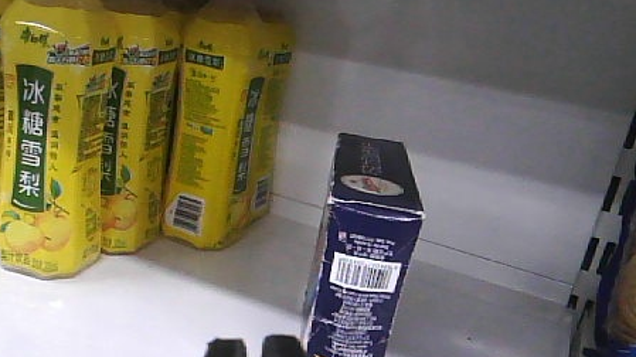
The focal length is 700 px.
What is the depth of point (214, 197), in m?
0.528
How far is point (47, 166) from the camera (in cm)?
43.2
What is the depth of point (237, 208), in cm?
55.3
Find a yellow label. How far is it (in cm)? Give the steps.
Pixel: (139, 112)
Opposite edges: (125, 252), (148, 16)
Apparent size = √((148 - 125)² + (252 - 16)²) = 237 px
Actual size ≈ 16.8 cm
Depth = focal length × actual size / apparent size = 700 × 16.8 / 237 = 49.6 cm
